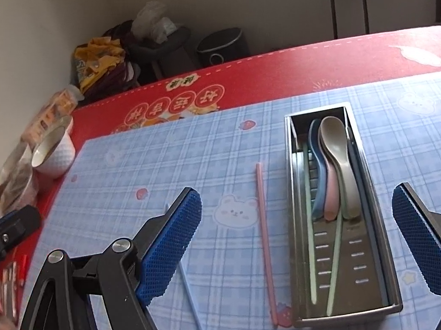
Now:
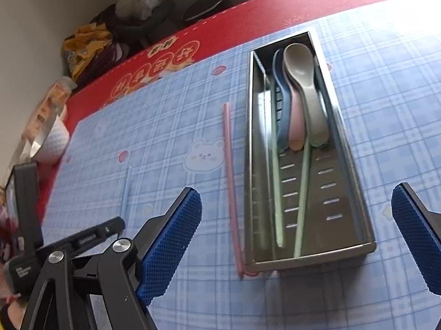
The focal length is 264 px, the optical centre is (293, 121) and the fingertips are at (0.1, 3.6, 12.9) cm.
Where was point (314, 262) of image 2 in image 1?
[345, 319]
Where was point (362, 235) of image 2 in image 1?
[386, 298]
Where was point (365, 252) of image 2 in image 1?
[390, 311]
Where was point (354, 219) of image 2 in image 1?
[380, 283]
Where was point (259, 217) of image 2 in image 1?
[295, 278]
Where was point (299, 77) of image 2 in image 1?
[335, 153]
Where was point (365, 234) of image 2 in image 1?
[390, 296]
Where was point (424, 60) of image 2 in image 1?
out of view
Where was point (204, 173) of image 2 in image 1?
[236, 229]
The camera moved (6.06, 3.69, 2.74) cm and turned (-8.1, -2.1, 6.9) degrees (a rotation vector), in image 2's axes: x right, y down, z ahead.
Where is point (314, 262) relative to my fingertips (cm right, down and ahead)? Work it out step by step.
Same point in image 1: (345, 319)
Lens distortion: too large to triangulate
Depth by eye ~ 16.4 cm
Right of the camera ~ 1.4 cm
Down from the camera ~ 9.8 cm
From the fingertips = (right, down, depth) - fingertips = (1.4, 9.8, 16.4) - (0.1, 3.6, 12.9) = (1.3, 6.2, 3.5) cm
If I closed now, would that point be between the fingertips? no
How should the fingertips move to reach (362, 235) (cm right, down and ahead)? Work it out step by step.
Same point in image 1: (386, 298)
Lens distortion: too large to triangulate
Depth by eye ~ 16.6 cm
Right of the camera ~ 4.7 cm
Down from the camera ~ 7.9 cm
From the fingertips = (right, down, depth) - fingertips = (4.7, 7.9, 16.6) - (0.1, 3.6, 12.9) = (4.6, 4.3, 3.7) cm
If I closed now, would that point be between the fingertips? no
